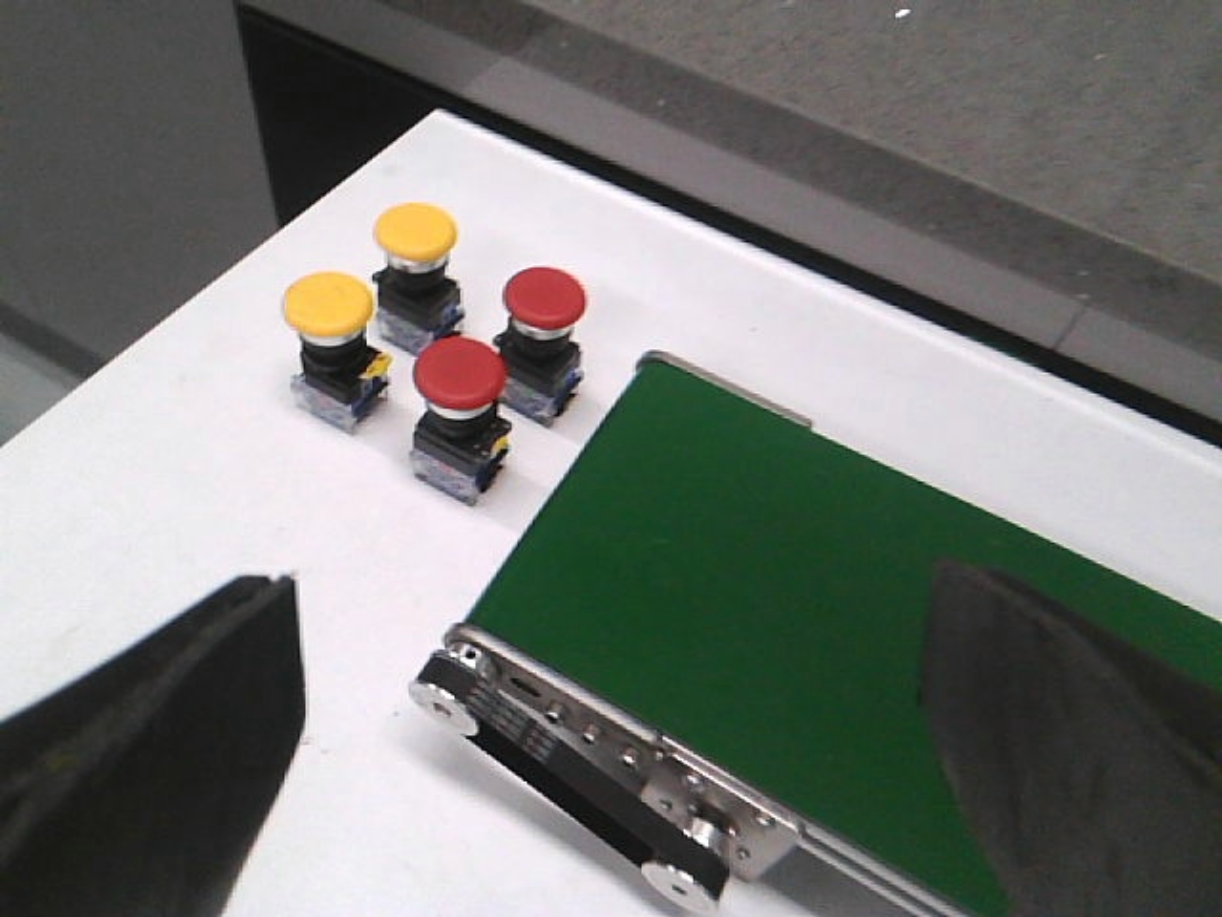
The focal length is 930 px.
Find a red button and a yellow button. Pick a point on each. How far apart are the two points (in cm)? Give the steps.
Red button: pixel (545, 297), depth ~ 42.0 cm
Yellow button: pixel (413, 230), depth ~ 43.6 cm
Gap in the image plane ~ 7.0 cm
Depth gap = 43.6 - 42.0 = 1.6 cm
Distance = sqrt(gap in the image plane**2 + depth gap**2) = sqrt(7.0**2 + 1.6**2) = 7.2 cm
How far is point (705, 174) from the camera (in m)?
0.566
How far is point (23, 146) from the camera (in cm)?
96.8
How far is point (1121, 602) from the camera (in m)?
0.358
